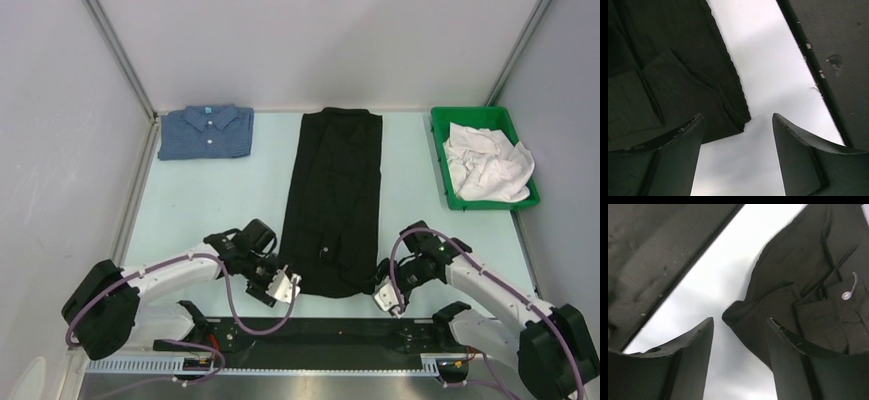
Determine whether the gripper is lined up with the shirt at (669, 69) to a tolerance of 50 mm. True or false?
false
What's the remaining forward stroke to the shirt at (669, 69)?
49 mm
